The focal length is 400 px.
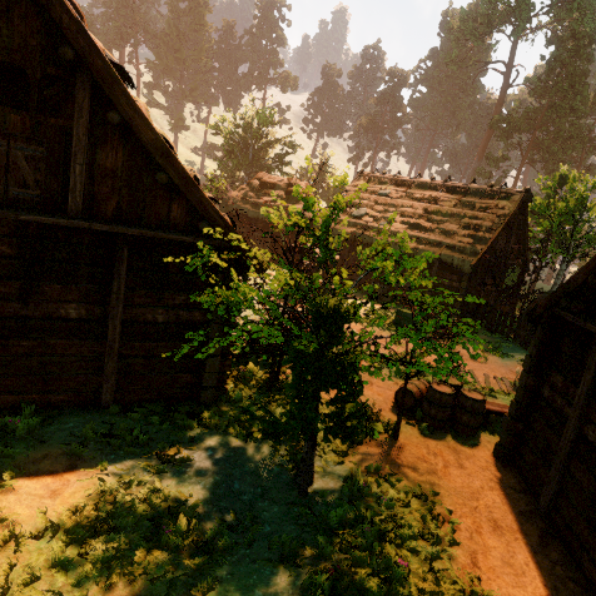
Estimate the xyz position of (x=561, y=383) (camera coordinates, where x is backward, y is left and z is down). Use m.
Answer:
(-7.62, -5.22, 1.68)

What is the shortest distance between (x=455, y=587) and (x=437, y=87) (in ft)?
239

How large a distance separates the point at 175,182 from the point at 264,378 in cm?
565

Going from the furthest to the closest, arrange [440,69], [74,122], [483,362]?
1. [440,69]
2. [483,362]
3. [74,122]

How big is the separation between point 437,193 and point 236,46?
55.1 m

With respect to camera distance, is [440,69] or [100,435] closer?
[100,435]

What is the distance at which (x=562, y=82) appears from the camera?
45.5 m

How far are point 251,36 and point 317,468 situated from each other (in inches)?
2905

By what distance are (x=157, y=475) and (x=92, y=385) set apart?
259cm

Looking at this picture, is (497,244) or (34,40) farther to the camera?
(497,244)

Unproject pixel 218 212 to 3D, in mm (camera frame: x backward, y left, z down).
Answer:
(-8081, 1558, -1728)

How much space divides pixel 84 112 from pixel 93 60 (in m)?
0.90

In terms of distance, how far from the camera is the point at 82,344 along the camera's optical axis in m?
8.12

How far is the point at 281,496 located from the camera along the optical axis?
284 inches

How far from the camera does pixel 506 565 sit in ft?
20.3

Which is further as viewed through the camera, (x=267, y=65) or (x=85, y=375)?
(x=267, y=65)

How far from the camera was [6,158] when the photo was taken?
7175mm

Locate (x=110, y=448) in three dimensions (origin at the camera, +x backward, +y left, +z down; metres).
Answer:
(-7.37, 3.25, 2.63)

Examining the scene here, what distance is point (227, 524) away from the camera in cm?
639

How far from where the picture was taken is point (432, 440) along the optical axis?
942 cm

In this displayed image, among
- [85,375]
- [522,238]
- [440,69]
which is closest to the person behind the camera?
[85,375]

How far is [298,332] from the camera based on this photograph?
22.3ft

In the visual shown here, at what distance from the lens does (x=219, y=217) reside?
26.6 feet
